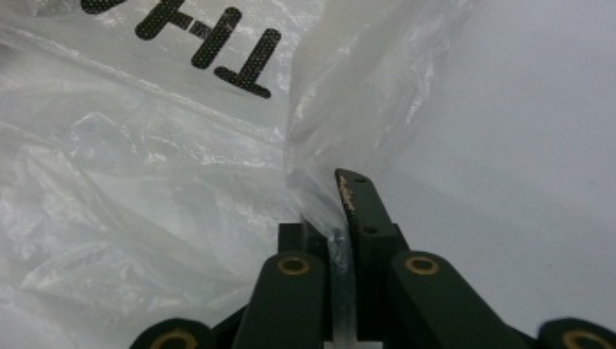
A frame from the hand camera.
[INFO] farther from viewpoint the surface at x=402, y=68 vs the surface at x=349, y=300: the surface at x=402, y=68
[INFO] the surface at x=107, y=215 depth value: 11.5 cm
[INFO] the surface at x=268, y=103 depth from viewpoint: 14.2 cm
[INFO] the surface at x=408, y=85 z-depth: 14.2 cm
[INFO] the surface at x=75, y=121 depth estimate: 13.5 cm
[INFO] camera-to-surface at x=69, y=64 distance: 14.7 cm
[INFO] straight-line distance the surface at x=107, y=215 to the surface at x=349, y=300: 8.0 cm
